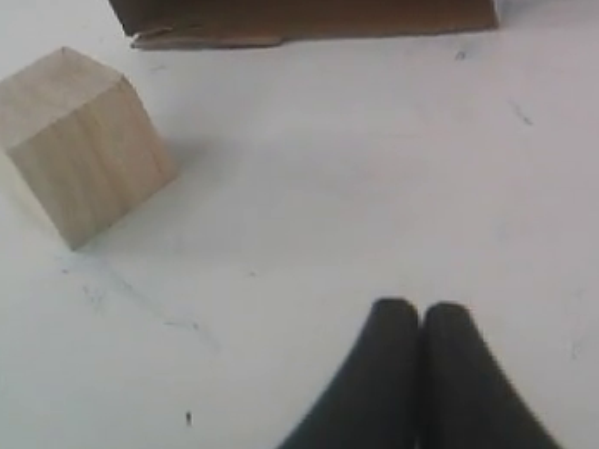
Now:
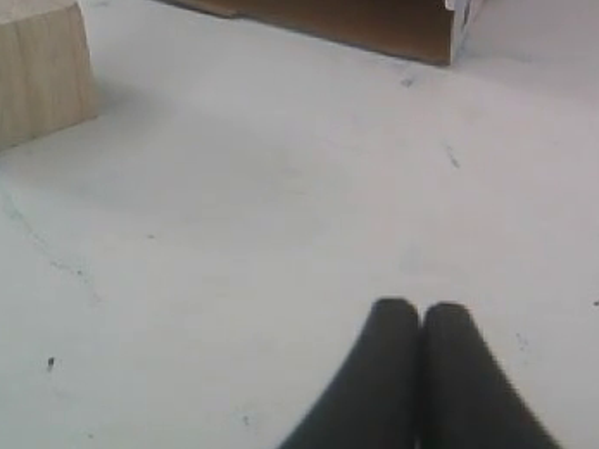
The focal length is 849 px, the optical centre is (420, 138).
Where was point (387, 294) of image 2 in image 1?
[487, 269]
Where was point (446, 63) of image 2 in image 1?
[494, 24]
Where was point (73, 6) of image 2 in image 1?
[121, 80]
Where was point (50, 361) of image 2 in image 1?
[188, 416]
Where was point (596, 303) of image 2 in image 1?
out of view
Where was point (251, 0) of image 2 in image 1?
[292, 22]
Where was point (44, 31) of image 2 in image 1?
[102, 112]
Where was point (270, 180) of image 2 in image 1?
[349, 190]
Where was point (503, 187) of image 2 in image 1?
[579, 131]
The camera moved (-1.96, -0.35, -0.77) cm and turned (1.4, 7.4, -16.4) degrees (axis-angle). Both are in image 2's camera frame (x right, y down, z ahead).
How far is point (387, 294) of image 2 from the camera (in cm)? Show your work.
In image 1: (487, 269)
Lens distortion: small
Corrected for the turn = (487, 269) rotated by (-1.4, -7.4, 16.4) degrees = (336, 288)
Disparity in x = 336 - 387 = -51 px
Pixels from centre = 336 - 420 = -84 px
Depth = (focal length * move right - pixels from centre * move ahead) / disparity = (849 * (-1.96) - (-84) * (-0.77)) / (-51) = (-1664.04 - 64.68) / (-51) = -1728.72 / (-51) = 33.9 cm
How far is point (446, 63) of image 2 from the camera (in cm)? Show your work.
In image 1: (494, 24)
Lens distortion: small
Corrected for the turn = (494, 24) rotated by (-1.4, -7.4, 16.4) degrees = (412, 55)
Disparity in x = 412 - 446 = -34 px
Pixels from centre = 412 - 420 = -8 px
Depth = (focal length * move right - pixels from centre * move ahead) / disparity = (849 * (-1.96) - (-8) * (-0.77)) / (-34) = (-1664.04 - 6.16) / (-34) = -1670.2 / (-34) = 49.1 cm
